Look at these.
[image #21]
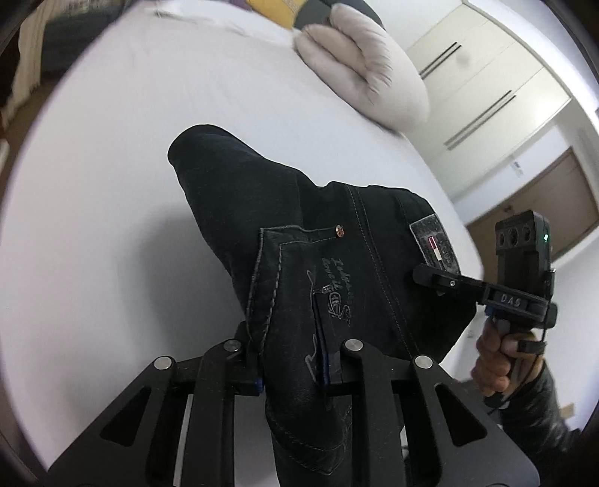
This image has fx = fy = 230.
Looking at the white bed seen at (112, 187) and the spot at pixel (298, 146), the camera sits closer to the white bed seen at (112, 187).
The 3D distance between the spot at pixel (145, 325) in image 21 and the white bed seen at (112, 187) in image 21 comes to 15.4 cm.
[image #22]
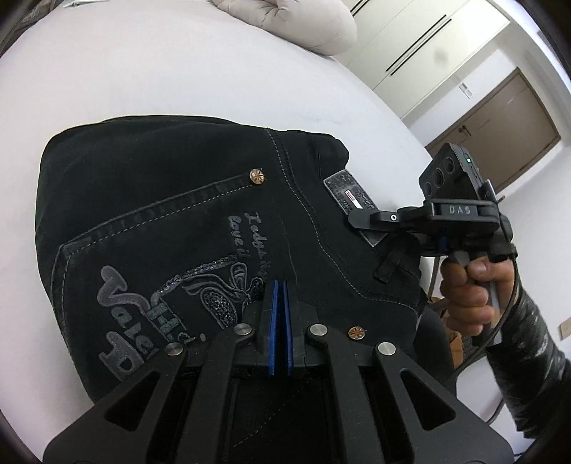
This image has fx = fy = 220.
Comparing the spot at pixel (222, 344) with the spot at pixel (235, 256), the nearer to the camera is the spot at pixel (222, 344).
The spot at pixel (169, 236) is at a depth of 12.6 cm.
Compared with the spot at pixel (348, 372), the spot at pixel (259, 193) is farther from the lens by 11.3 cm.
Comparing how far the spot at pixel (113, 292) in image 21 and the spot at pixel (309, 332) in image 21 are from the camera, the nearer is the spot at pixel (309, 332) in image 21.
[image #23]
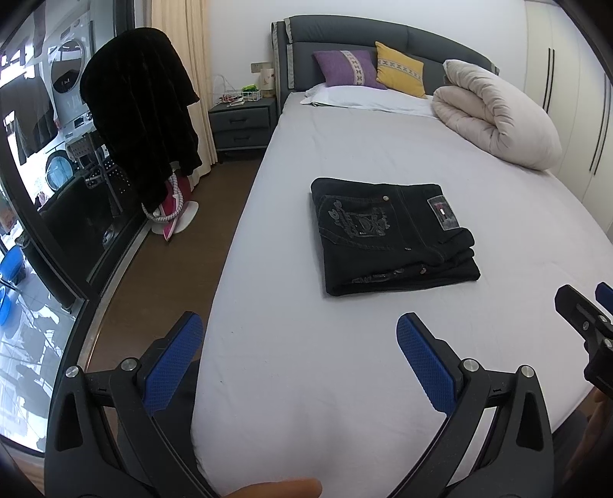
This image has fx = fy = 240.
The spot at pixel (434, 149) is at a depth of 69.0 cm.
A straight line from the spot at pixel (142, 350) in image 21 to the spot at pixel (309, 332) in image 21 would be 15.9 cm long.
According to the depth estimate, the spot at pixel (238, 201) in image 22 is 16.2 cm from the camera.
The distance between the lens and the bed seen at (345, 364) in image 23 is 23.0 cm.
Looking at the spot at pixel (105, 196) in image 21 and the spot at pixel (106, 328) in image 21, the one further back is the spot at pixel (105, 196) in image 21.
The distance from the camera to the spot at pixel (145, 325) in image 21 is 15.9 cm.
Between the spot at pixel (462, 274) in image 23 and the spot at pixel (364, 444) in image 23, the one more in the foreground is the spot at pixel (364, 444) in image 23.
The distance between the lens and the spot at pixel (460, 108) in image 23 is 88.3 cm.
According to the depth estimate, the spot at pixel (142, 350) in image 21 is 14.9 cm from the camera.
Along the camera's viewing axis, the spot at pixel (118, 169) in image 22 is 11.2 cm out.
